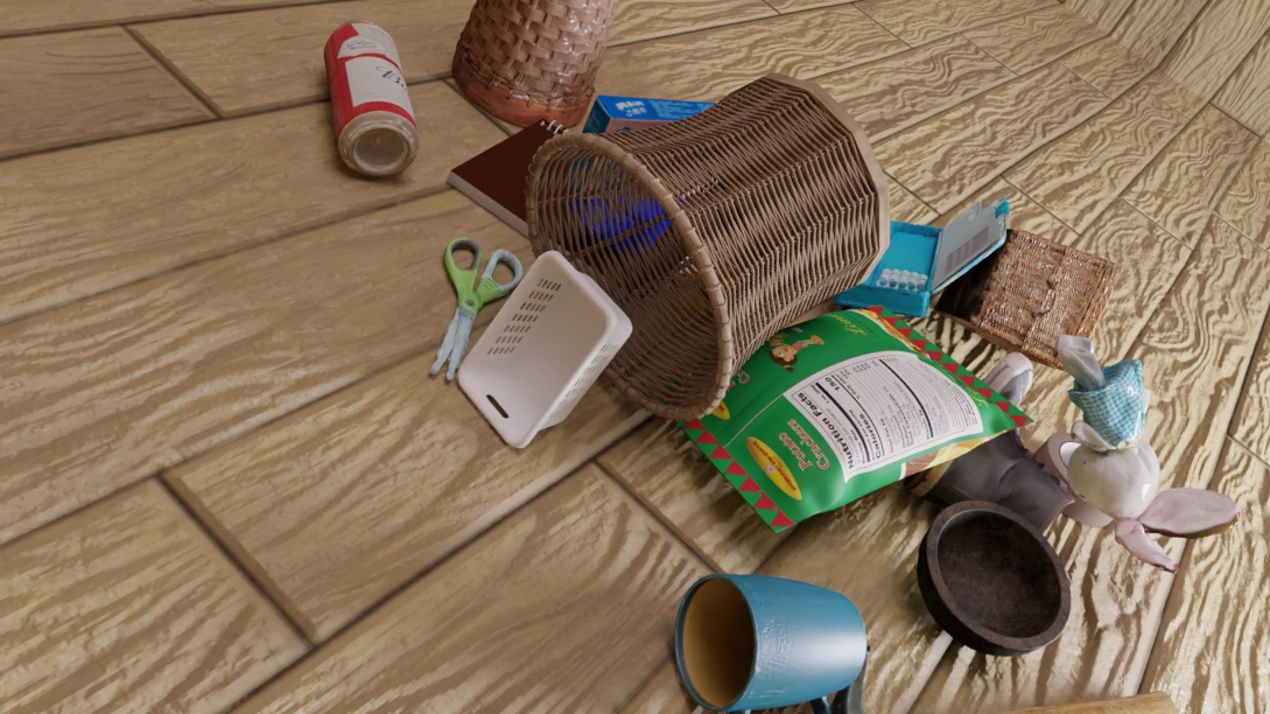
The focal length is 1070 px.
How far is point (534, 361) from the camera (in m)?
0.751
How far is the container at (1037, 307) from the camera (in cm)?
110.3
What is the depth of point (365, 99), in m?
0.922
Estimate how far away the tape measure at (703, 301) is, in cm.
98.2
